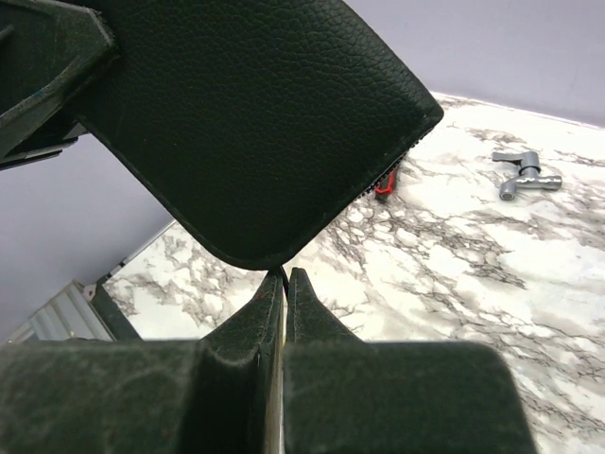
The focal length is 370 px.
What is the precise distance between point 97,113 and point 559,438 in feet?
1.51

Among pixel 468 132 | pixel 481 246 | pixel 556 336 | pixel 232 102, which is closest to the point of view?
pixel 232 102

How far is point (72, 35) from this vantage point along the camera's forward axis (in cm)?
11.8

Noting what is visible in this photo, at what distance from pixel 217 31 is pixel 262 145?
3.4cm

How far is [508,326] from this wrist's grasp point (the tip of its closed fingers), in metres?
0.39

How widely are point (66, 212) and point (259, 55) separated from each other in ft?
2.10

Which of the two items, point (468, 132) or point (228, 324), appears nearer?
point (228, 324)

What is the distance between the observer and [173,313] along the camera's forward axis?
57.4 cm

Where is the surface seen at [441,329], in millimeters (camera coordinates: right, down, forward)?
(167, 123, 451)

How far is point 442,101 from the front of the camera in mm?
734

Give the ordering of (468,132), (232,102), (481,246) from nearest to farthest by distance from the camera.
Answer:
(232,102), (481,246), (468,132)

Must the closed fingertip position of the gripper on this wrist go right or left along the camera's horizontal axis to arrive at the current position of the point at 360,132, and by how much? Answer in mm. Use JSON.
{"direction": "right", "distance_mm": 21}

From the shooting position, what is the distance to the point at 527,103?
0.65 m

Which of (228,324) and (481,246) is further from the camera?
(481,246)

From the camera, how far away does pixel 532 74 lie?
61.1cm

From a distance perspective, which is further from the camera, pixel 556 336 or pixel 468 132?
pixel 468 132

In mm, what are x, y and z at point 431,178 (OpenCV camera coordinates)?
(209, -84, 611)

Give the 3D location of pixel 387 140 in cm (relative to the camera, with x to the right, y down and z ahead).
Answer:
(2.2, -2.4, 10.0)

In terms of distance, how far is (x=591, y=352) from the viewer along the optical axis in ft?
1.29

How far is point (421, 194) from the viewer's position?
0.59 m

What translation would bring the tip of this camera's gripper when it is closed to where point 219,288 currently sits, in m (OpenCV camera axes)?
(-0.127, 0.074, 0.432)

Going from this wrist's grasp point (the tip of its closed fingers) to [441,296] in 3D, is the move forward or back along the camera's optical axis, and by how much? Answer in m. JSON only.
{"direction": "forward", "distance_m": 0.328}

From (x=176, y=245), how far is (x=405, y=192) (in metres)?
0.41

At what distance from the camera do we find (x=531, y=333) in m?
0.42

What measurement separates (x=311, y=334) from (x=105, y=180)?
663mm

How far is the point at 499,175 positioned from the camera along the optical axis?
1.893 ft

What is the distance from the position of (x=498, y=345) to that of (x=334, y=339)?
42.0cm
